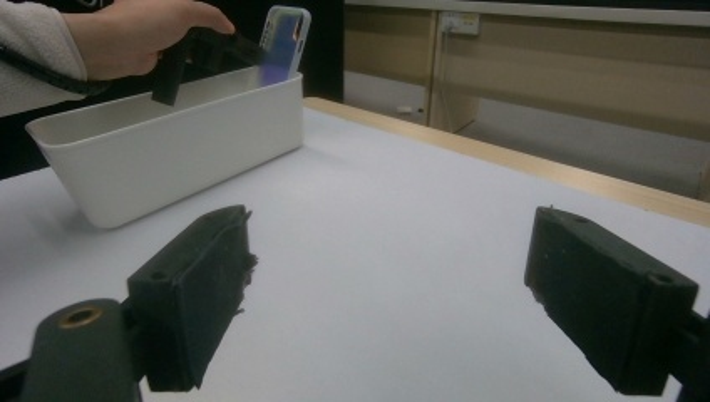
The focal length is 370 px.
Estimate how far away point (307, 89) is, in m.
1.407
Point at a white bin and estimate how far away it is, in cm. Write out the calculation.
Pixel: (168, 143)
Edge pixels: (62, 183), (296, 72)
Size in pixels = √((296 - 62)² + (183 - 72)²) = 259 px
Actual size ≈ 26.6 cm
Distance from the camera = focal length × actual size / size in pixels = 370 × 26.6 / 259 = 38.0 cm
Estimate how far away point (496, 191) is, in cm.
39.0
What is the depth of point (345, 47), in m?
1.953
